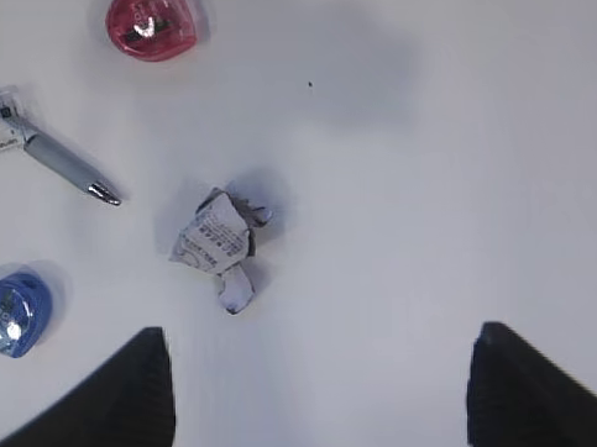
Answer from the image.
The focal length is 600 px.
How far does the surface at [246, 374] sit from the surface at [121, 298]? Round it. Don't use digits. eight centimetres
what is distance between the surface at [195, 273] and the surface at [283, 253]
Round it. Don't use digits. five centimetres
How far is the surface at [303, 164] from where the picture was taken? Round it. Don't use digits. thirty-two centimetres
From this vantage point, how far off is the surface at [160, 5]? Round it. Don't use digits. thirty centimetres
Give the 3D distance separating the surface at [252, 57] and the surface at [160, 5]. Round it. Don't use digits. five centimetres
how far away is the surface at [246, 374] from the camera in this shot
Round it. Don't use digits. thirty-four centimetres
Along the viewing direction, how far away is the surface at [195, 273]? Round it. Don't use digits. thirty-four centimetres
